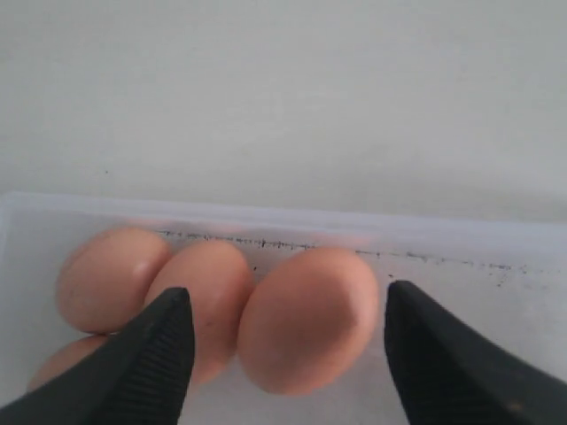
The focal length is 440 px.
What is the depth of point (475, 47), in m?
0.187
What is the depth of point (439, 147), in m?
0.183
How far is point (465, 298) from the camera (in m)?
0.166
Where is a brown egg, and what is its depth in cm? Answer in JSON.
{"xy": [307, 323], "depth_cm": 14.3}
